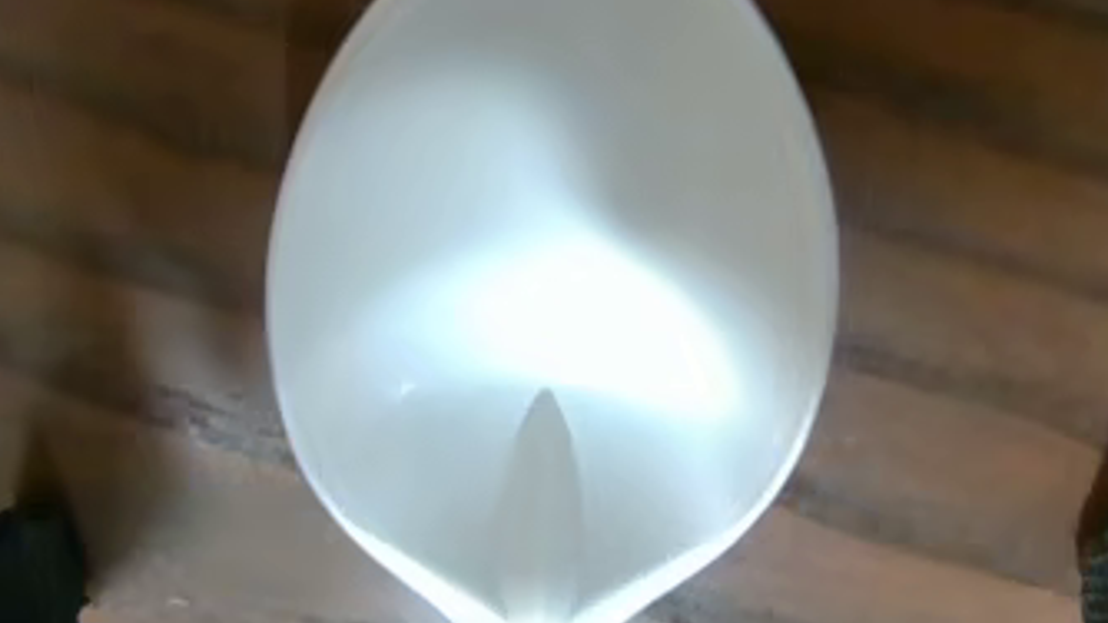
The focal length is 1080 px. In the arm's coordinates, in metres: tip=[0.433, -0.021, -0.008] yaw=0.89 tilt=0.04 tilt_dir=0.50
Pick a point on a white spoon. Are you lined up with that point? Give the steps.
White spoon: at (549, 266)
Spot straight below the gripper: (559, 568)
Gap right in the picture ≈ -0.001 m
Gap up in the picture ≈ 0.033 m
Picture right, in the arm's axes = (cos(yaw), sin(yaw)) = (cos(0.89), sin(0.89)) = (0.629, 0.777)
Picture up, in the arm's axes = (-sin(yaw), cos(yaw)) = (-0.777, 0.629)
Move = gap right × picture right + gap up × picture up = -0.001 × (0.629, 0.777) + 0.033 × (-0.777, 0.629) = (-0.026, 0.020) m
New position = tip + move = (0.433, -0.021) + (-0.026, 0.020) = (0.407, -0.001) m
Distance to move = √((-0.026)² + 0.020²) = 0.033 m
Lined up (within 0.02 m)? 0.033 ≥ 0.02, so no
